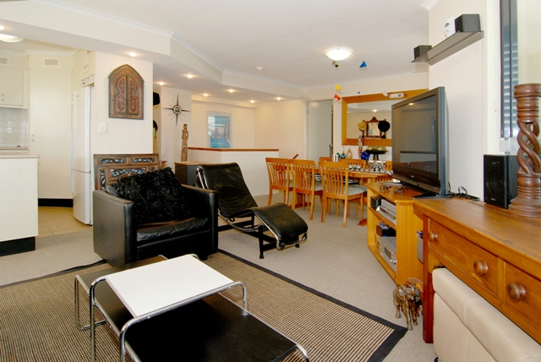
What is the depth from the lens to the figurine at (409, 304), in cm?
171.0
